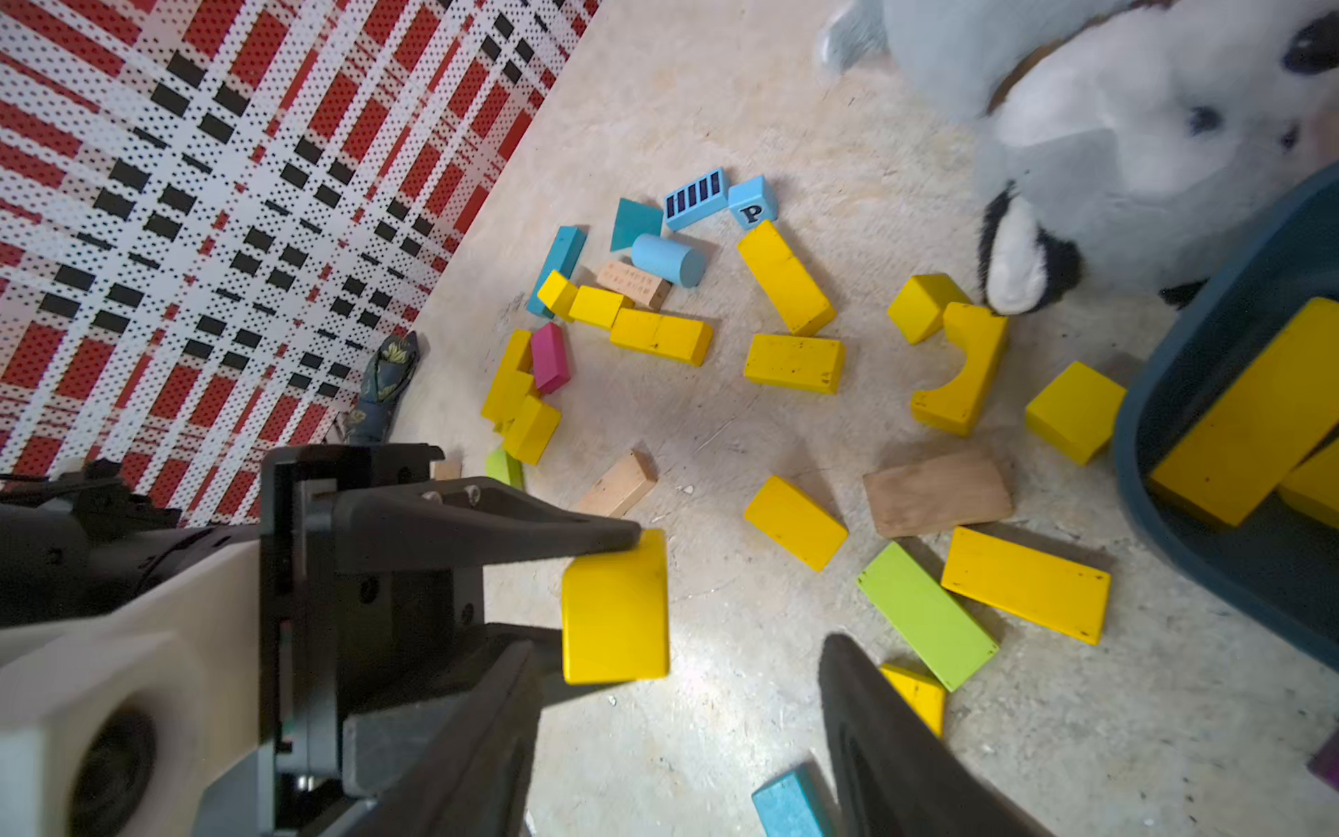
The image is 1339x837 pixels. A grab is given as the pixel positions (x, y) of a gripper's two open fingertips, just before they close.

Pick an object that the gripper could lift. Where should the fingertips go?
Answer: [[775, 562], [829, 489]]

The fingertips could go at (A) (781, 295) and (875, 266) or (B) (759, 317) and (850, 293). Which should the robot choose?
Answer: B

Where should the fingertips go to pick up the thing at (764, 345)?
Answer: [[759, 316], [845, 289]]

